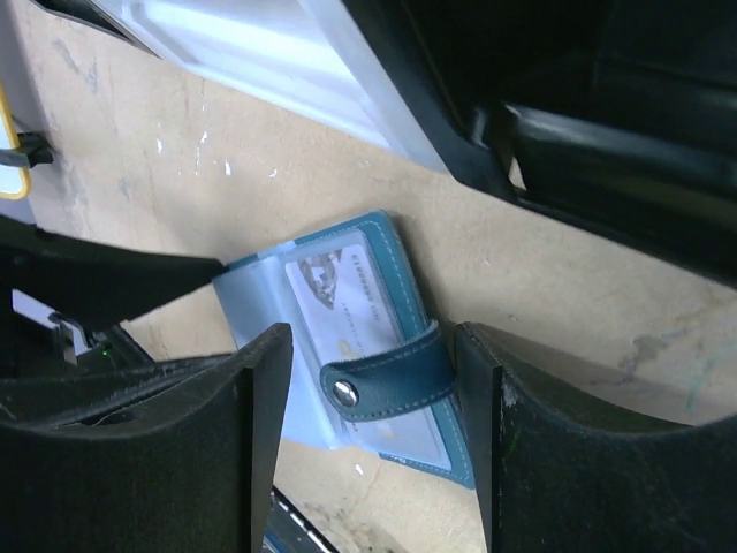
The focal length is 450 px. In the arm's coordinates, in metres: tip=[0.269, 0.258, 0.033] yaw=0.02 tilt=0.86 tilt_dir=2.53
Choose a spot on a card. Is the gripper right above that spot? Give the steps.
Card: at (340, 304)
Going straight down, the gripper lands at: (392, 319)
Offset right in the picture ≈ -0.026 m
Offset up in the picture ≈ -0.002 m
Picture right, in the arm's axes = (cos(yaw), sin(yaw)) = (cos(0.02), sin(0.02)) = (1.000, 0.020)
Picture up, in the arm's axes = (-sin(yaw), cos(yaw)) = (-0.020, 1.000)
Move = offset right × picture right + offset up × picture up = -0.026 × (1.000, 0.020) + (-0.002) × (-0.020, 1.000) = (-0.026, -0.003) m
Goal = tip + move = (0.269, 0.258) + (-0.026, -0.003) = (0.243, 0.255) m
Distance to move = √((-0.026)² + (-0.003)²) = 0.026 m
Lined up (within 0.02 m)? 0.026 ≥ 0.02, so no
